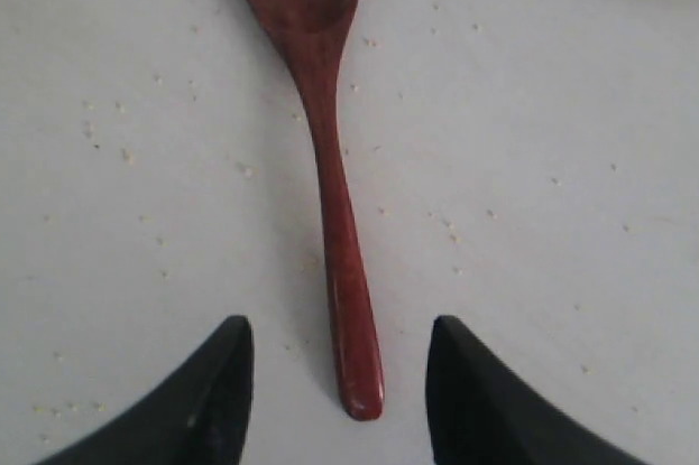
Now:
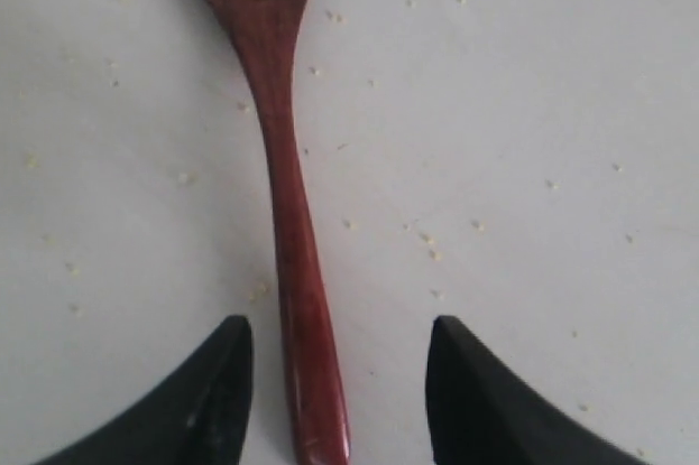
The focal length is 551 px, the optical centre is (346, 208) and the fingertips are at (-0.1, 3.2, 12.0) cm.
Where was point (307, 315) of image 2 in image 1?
[349, 283]
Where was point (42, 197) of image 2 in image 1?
[137, 186]
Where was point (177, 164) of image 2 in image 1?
[243, 161]
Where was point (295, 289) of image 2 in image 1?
[339, 262]
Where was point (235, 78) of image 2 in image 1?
[290, 95]
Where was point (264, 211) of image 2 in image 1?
[313, 200]
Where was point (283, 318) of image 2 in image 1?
[329, 285]
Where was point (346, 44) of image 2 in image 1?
[380, 65]
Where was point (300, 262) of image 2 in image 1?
[343, 242]
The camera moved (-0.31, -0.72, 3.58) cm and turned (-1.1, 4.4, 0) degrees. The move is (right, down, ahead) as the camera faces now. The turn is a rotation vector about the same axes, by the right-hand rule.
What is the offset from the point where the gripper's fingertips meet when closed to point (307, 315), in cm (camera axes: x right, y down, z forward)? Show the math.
Same point in image 1: (349, 283)
Lens distortion: small
Without the rotation = (349, 283) rotated by (1.1, -4.4, 0) degrees = (307, 272)
Disparity in y = 272 - 315 = -43 px
Pixels from centre = 272 - 208 = 64 px
Depth = (focal length × move down - pixels from centre × move ahead) / disparity = (551 × (-0.72) - 64 × 3.58) / (-43) = (-396.72 - 229.12) / (-43) = -625.84 / (-43) = 14.6 cm
Right of the camera = (x - centre x) × depth / focal length = (307 - 346) × 14.6 / 551 = -1.0 cm
Down from the camera = (y - centre y) × depth / focal length = (315 - 208) × 14.6 / 551 = 2.8 cm
From the fingertips = (right, down, depth) - fingertips = (-1.0, 2.8, 14.6) - (-0.1, 3.2, 12.0) = (-0.9, -0.4, 2.6) cm
Between the fingers? no
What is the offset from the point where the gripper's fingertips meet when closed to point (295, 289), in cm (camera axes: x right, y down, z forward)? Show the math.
Same point in image 1: (339, 262)
Lens distortion: small
Without the rotation = (339, 262) rotated by (1.1, -4.4, 0) degrees = (297, 252)
Disparity in y = 252 - 289 = -37 px
Pixels from centre = 252 - 208 = 44 px
Depth = (focal length × move down - pixels from centre × move ahead) / disparity = (551 × (-0.72) - 44 × 3.58) / (-37) = (-396.72 - 157.52) / (-37) = -554.24 / (-37) = 15.0 cm
Right of the camera = (x - centre x) × depth / focal length = (295 - 346) × 15.0 / 551 = -1.4 cm
Down from the camera = (y - centre y) × depth / focal length = (289 - 208) × 15.0 / 551 = 2.2 cm
From the fingertips = (right, down, depth) - fingertips = (-1.4, 2.2, 15.0) - (-0.1, 3.2, 12.0) = (-1.3, -1.0, 3.0) cm
Between the fingers? no
